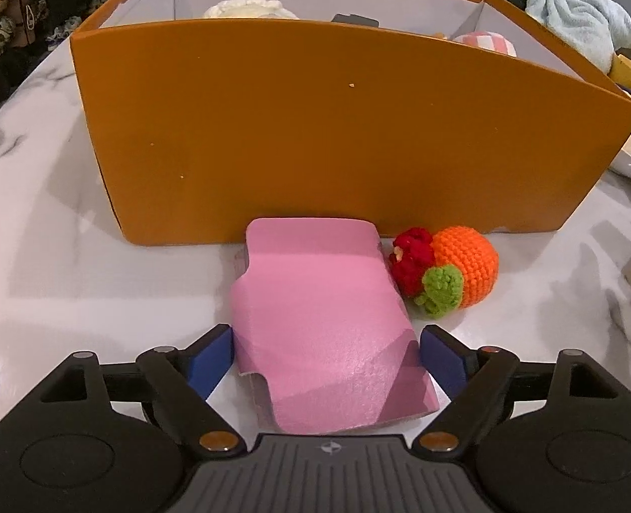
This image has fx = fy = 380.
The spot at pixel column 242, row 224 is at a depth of 18 cm.
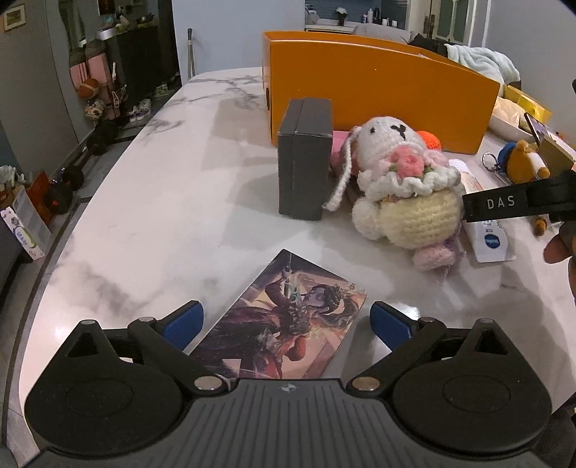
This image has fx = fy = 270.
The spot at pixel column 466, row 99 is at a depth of 24 cm.
